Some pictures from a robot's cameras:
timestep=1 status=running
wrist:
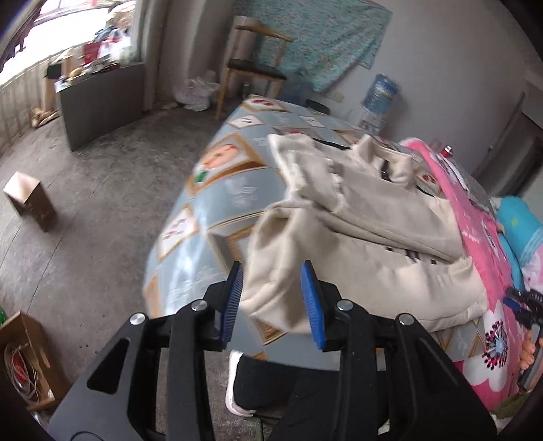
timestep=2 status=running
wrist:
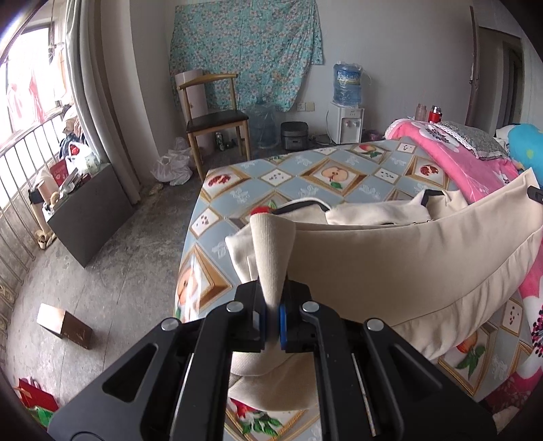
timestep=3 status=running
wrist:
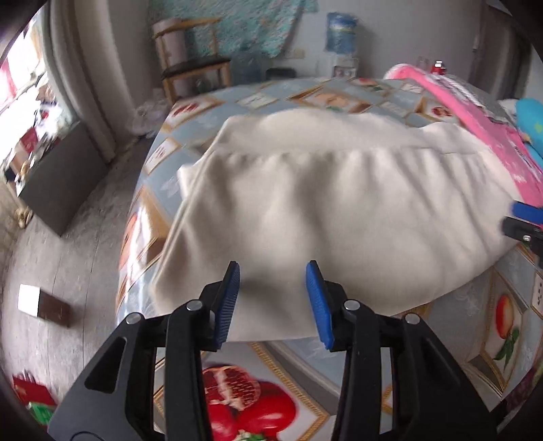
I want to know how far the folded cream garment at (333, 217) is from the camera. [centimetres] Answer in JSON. {"estimate_cm": 16.0}
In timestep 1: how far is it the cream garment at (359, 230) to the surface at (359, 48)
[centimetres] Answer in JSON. {"estimate_cm": 200.4}
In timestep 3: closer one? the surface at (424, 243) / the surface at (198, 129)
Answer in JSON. {"estimate": "surface at (424, 243)"}
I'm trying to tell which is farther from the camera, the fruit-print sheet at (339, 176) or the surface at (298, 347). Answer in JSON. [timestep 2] {"estimate": "fruit-print sheet at (339, 176)"}
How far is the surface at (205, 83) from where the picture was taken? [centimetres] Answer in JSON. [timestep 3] {"estimate_cm": 142.7}
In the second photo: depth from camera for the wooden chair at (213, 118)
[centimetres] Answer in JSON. {"estimate_cm": 124.9}
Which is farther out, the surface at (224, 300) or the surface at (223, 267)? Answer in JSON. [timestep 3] {"estimate": "surface at (223, 267)"}
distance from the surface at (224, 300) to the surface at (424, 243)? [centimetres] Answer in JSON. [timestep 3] {"estimate_cm": 15.5}
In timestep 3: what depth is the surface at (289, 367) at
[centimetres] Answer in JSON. {"estimate_cm": 11.5}
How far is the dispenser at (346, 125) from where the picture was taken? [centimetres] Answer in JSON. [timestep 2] {"estimate_cm": 169.7}
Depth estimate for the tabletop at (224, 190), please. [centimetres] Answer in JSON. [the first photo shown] {"estimate_cm": 27.3}
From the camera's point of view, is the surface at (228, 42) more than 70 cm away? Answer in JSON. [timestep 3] {"estimate": true}
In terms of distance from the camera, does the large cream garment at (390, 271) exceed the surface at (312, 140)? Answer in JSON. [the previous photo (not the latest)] {"estimate": false}
